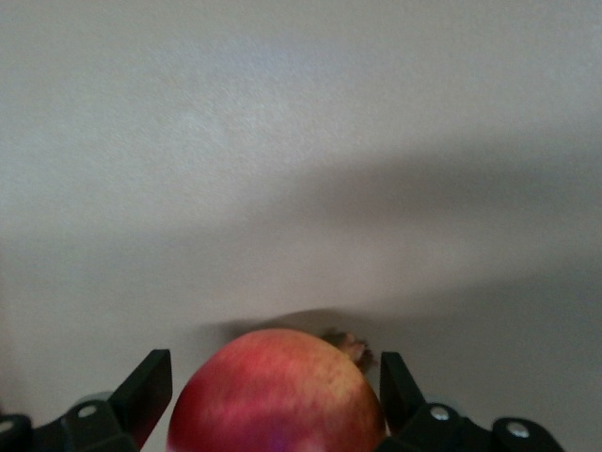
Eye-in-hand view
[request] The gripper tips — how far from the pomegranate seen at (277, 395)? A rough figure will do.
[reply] 41 mm
